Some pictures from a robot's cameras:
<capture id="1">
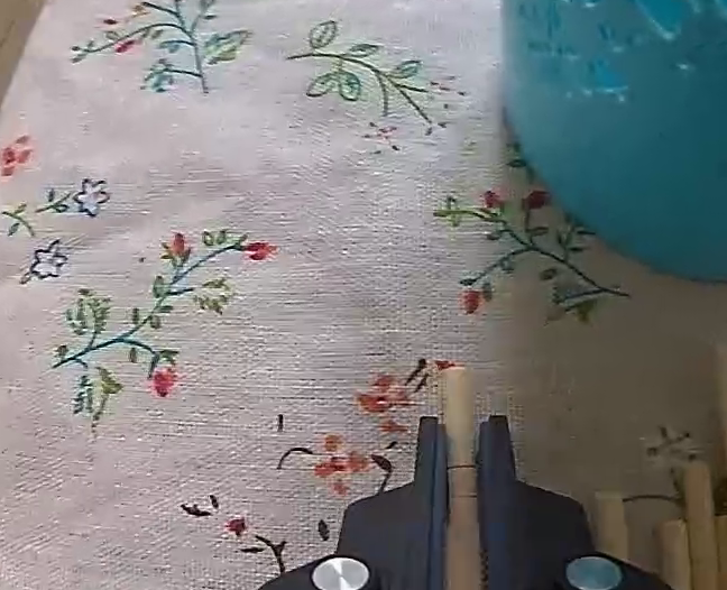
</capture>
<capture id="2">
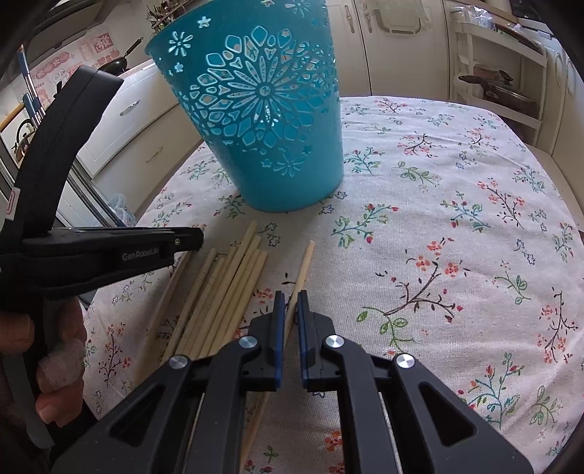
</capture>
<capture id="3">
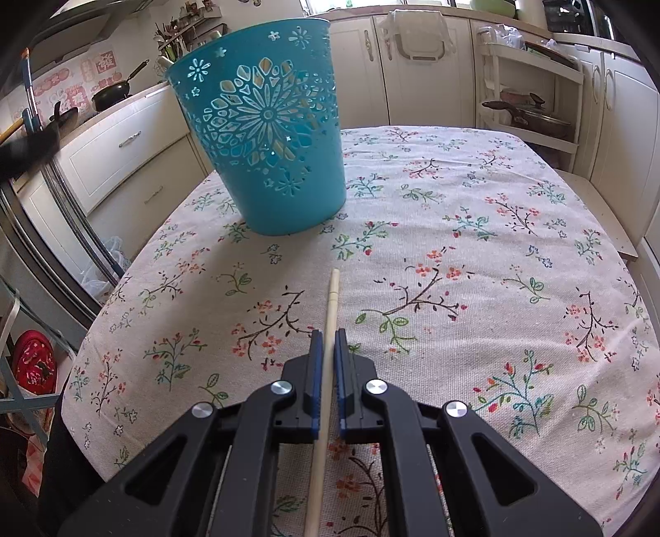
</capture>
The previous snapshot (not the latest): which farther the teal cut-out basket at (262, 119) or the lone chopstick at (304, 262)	the lone chopstick
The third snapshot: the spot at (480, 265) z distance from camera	14 centimeters
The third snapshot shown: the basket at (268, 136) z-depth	14 centimeters
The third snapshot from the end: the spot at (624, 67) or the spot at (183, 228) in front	the spot at (624, 67)
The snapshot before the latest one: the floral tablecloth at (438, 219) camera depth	14 centimeters
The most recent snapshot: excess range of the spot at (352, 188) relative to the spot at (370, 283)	8 centimeters
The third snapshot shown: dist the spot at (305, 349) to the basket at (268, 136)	13 centimeters
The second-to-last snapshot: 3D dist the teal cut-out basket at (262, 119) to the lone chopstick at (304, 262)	9 centimeters
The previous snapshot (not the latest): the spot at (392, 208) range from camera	15 centimeters
